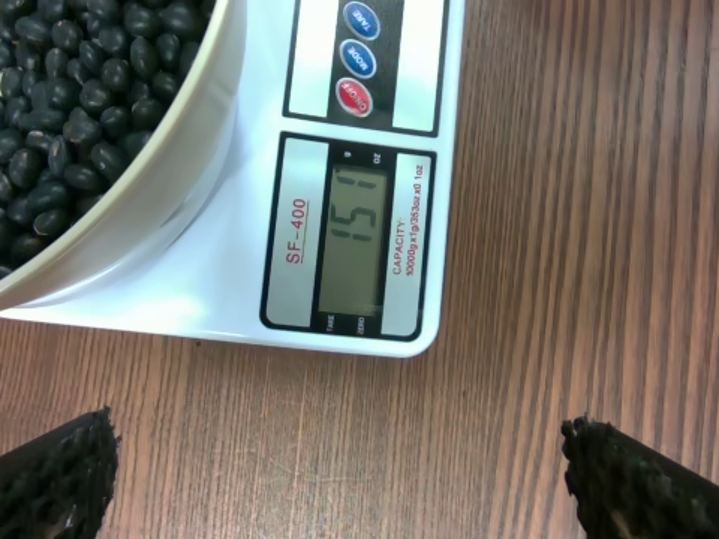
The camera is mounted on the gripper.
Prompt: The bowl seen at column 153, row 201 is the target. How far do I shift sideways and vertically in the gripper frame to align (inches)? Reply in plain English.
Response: The sideways and vertical offset from the gripper's axis to the bowl seen at column 153, row 201 is 1.6 inches to the left and 1.6 inches up.

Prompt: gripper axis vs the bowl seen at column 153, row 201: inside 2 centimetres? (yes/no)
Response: No

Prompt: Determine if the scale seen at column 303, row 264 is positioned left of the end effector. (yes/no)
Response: Yes

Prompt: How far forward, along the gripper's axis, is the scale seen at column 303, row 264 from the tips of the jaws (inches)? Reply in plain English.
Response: Depth-wise, along the approach, the scale seen at column 303, row 264 lies in front of the fingers by 3.2 inches.

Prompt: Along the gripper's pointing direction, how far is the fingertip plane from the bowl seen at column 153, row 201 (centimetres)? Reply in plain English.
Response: The axial distance from the jaws to the bowl seen at column 153, row 201 is 2.7 centimetres.

